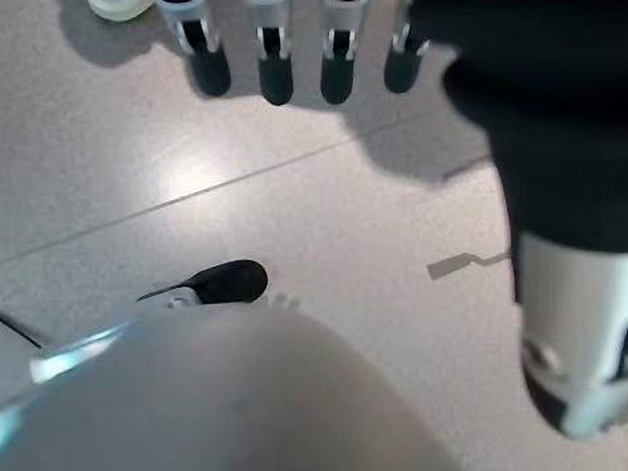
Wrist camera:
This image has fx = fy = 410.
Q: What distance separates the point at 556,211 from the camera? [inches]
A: 3.9 in
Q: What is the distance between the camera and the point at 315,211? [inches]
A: 25.7 in
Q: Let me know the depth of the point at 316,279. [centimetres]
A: 63.4 cm
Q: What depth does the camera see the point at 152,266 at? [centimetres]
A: 59.3 cm
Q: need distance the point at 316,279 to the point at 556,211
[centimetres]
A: 54.4 cm
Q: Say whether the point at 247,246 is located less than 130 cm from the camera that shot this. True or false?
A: True
